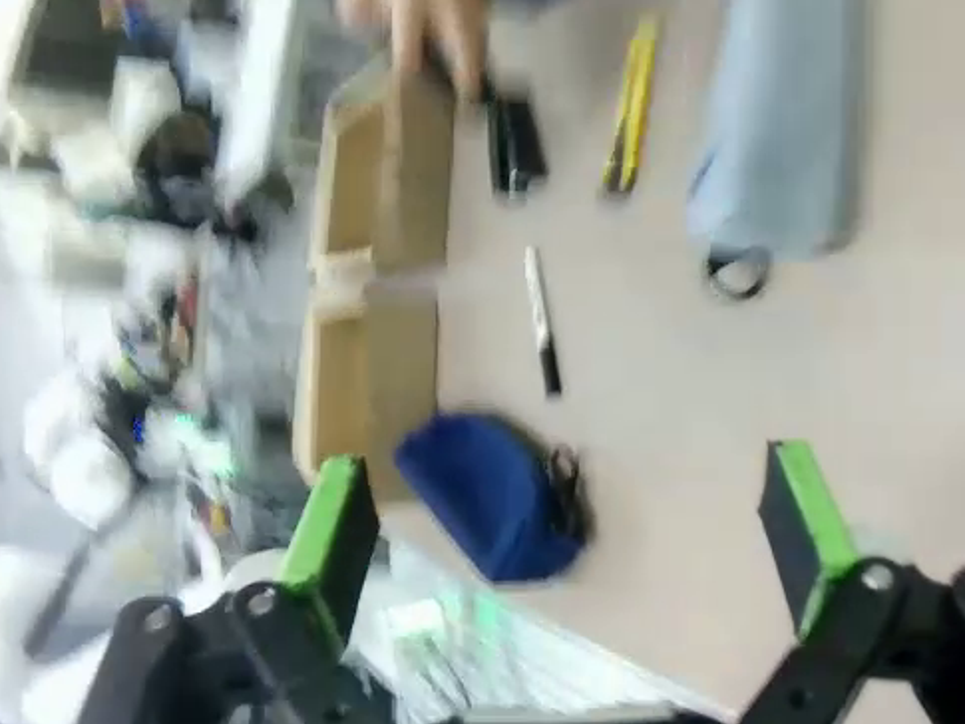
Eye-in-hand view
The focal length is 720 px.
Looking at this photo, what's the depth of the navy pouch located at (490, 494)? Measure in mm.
Its depth is about 593 millimeters.
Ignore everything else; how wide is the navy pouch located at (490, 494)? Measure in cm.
About 11.8 centimeters, judging by the image.
